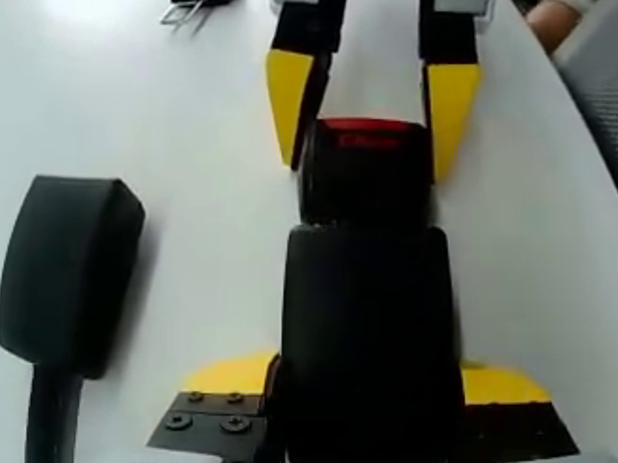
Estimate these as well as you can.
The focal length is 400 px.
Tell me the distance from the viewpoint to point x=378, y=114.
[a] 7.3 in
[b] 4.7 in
a

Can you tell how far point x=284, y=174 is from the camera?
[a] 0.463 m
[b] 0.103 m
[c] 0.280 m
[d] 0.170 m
d

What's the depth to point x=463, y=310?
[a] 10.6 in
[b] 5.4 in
b

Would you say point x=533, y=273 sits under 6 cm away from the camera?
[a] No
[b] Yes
a

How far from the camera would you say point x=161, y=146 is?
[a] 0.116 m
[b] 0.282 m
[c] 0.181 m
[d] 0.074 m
c

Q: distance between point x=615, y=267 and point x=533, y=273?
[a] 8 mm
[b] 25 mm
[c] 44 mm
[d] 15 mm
c

